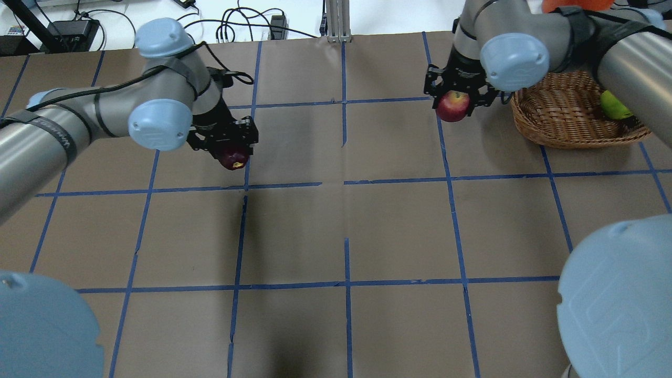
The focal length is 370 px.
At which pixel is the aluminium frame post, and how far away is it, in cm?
(339, 31), 103.0 cm
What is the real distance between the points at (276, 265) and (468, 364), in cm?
43.4
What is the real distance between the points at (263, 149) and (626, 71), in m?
0.73
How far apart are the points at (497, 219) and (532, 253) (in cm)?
9.9
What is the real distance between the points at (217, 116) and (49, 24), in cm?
103.3
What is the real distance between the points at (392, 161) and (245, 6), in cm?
82.5
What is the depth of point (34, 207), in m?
0.91
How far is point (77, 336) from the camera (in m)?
0.25
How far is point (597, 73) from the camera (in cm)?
46.4
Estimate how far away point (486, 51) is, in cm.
49.3
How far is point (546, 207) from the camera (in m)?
0.83
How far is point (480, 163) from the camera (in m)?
0.89
